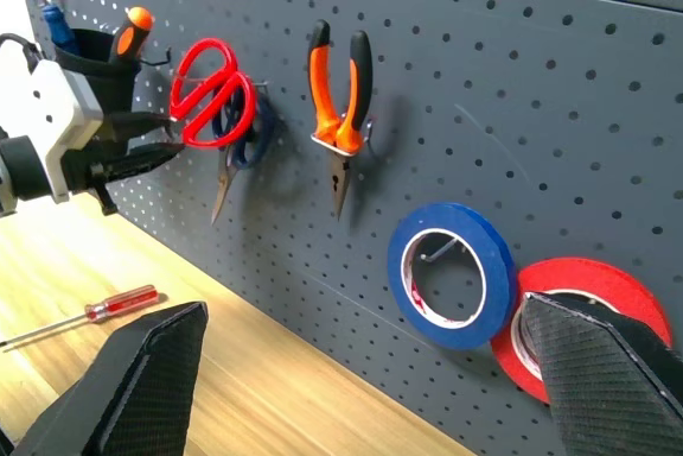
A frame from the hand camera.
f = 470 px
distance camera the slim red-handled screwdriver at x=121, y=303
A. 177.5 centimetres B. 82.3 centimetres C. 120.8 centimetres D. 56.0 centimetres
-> D.
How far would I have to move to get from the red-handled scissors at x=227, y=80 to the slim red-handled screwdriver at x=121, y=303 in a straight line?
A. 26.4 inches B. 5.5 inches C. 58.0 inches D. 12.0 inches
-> D.
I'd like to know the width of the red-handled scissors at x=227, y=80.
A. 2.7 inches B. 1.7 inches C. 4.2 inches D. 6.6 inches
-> A.
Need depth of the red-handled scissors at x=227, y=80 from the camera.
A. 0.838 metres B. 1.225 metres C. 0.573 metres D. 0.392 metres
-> D.
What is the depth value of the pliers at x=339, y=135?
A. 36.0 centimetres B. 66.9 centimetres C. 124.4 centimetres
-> A.
